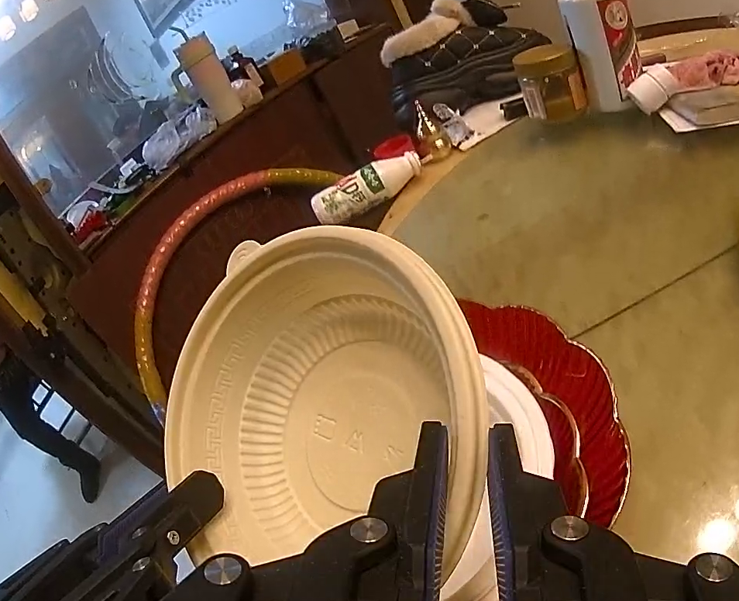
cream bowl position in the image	326,392
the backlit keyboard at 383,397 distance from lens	can't see any backlit keyboard
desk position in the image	682,400
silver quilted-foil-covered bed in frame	nope
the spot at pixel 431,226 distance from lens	46.7 centimeters
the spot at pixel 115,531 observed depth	14.9 centimeters
